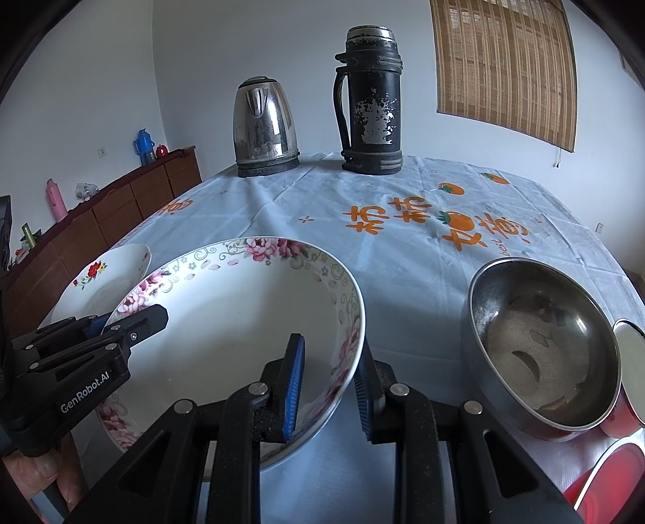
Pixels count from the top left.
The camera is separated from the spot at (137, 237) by 35.2 cm.
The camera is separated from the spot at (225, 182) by 51.7 cm.
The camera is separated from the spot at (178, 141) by 194.5 cm.
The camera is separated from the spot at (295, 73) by 133.0 cm.
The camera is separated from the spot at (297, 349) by 10.2 cm.
